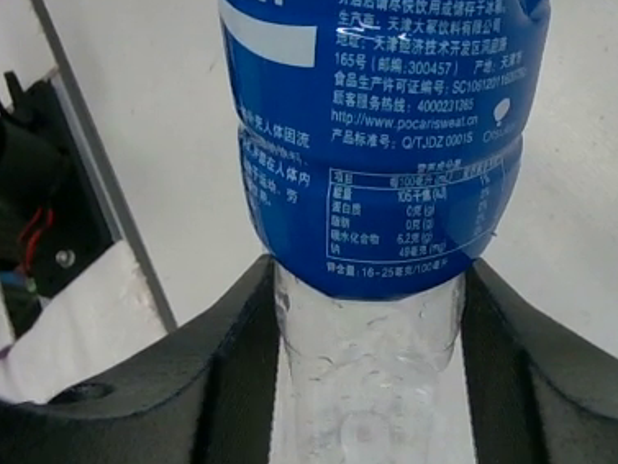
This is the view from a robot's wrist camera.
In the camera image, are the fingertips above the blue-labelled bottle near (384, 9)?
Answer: no
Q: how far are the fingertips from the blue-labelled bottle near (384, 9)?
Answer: 7.4 centimetres
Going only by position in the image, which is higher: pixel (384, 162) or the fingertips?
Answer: pixel (384, 162)
